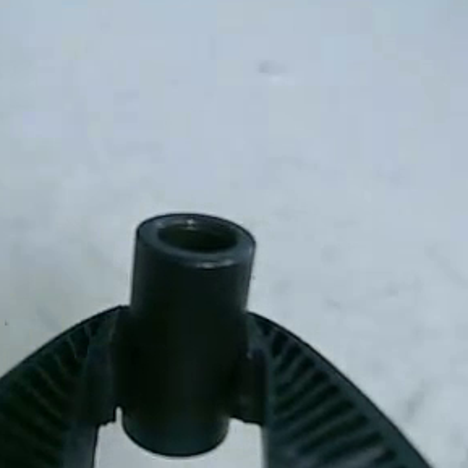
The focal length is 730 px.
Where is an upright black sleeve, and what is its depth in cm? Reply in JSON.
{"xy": [191, 324], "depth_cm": 10.7}
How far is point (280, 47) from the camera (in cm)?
37.5
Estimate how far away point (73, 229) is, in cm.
26.8
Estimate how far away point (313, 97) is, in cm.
35.2
